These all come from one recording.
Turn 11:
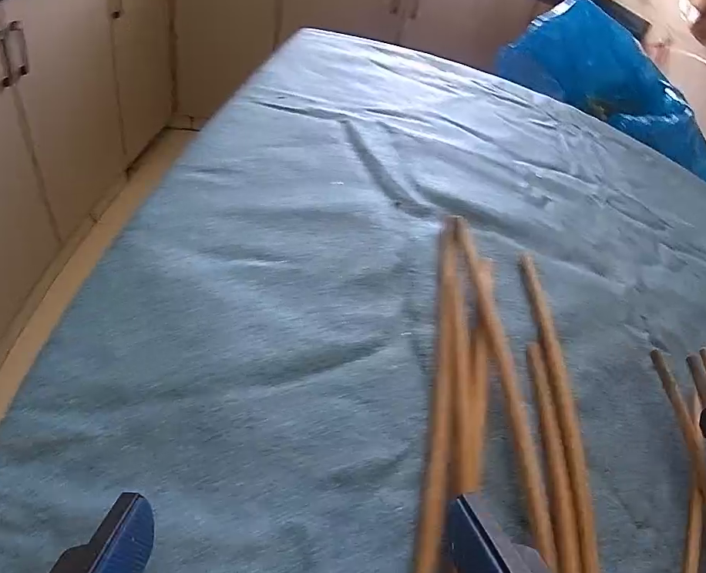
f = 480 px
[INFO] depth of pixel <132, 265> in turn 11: 21 centimetres
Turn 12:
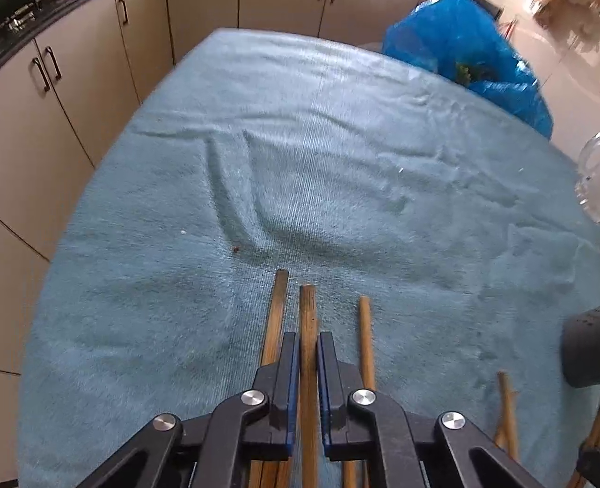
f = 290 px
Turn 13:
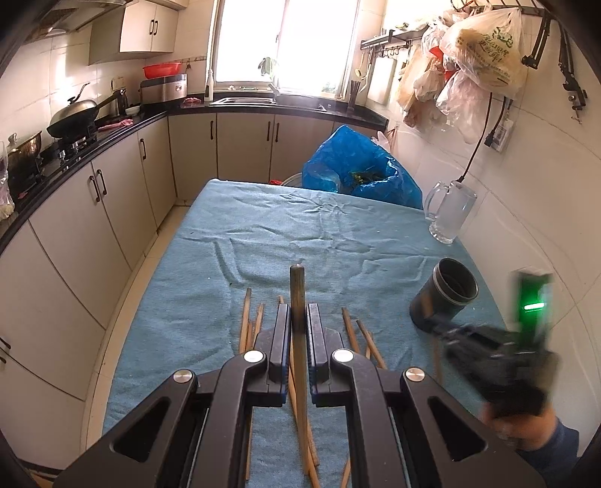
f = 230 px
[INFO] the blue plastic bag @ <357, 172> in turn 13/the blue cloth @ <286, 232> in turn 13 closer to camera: The blue cloth
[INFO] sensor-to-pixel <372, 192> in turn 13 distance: 65 centimetres
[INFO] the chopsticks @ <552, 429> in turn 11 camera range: 20 centimetres
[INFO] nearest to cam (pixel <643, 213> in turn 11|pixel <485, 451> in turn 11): Pixel <485, 451> in turn 11
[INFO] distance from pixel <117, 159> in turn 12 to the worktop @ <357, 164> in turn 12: 19 centimetres
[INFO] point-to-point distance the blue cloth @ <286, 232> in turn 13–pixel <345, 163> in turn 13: 49 centimetres
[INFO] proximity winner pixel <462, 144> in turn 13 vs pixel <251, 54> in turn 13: Pixel <462, 144> in turn 13
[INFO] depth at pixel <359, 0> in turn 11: 124 centimetres
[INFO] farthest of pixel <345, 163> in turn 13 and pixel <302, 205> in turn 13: Pixel <345, 163> in turn 13
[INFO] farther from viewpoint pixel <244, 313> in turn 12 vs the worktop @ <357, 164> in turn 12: The worktop @ <357, 164> in turn 12
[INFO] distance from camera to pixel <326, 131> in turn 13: 131 centimetres
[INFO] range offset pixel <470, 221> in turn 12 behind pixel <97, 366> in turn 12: 9 centimetres
